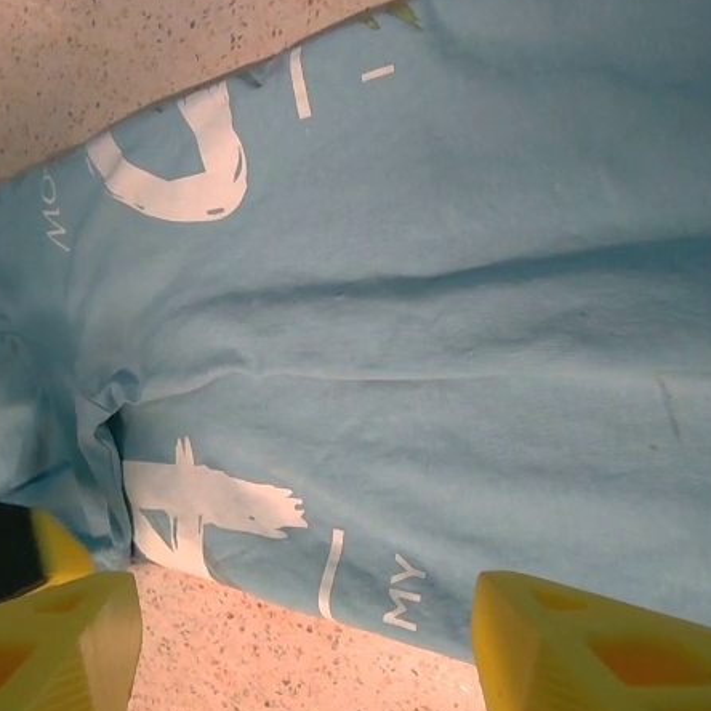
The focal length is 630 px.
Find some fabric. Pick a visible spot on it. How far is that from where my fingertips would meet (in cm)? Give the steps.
Where the fingertips would meet: at (304, 601), depth ≈ 9.3 cm
Fabric: at (412, 309), depth ≈ 21.2 cm
Forward = object depth − fingertip depth = 21.2 − 9.3 = 11.9 cm
Right of the fingertips ≈ 3.8 cm
Down from the fingertips ≈ -5.4 cm
Straight-line distance = √(forward² + right² + down²) = √(11.9² + 3.8² + (-5.4)²) = 13.6 cm
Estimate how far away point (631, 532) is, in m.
0.174
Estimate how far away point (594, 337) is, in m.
0.176
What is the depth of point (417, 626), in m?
0.218
